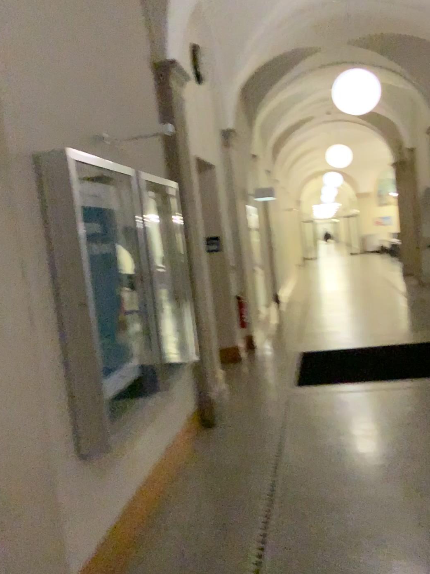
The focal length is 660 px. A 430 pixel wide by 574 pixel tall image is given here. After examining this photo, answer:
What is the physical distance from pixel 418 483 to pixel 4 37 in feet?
11.3

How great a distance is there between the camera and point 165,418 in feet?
16.0

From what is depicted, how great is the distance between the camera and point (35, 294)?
2.93 metres

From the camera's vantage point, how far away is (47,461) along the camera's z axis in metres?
2.70

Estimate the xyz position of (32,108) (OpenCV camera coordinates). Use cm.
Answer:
(-87, -85, 312)

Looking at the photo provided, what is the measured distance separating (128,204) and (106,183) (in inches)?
13.2

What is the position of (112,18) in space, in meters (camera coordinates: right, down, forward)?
(-0.74, -1.93, 4.73)

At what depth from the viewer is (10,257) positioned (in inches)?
99.3

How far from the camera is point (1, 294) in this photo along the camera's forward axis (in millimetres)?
2397

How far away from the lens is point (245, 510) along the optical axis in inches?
158

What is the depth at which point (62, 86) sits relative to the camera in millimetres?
3576

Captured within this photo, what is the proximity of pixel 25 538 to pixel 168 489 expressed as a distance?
2.24m

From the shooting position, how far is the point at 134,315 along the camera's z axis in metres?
4.16

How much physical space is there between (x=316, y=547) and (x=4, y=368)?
6.55ft

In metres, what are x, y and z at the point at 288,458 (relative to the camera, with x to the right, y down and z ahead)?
(0.54, 1.26, 4.83)

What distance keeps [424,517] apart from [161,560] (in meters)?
1.48

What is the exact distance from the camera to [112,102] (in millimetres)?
4446
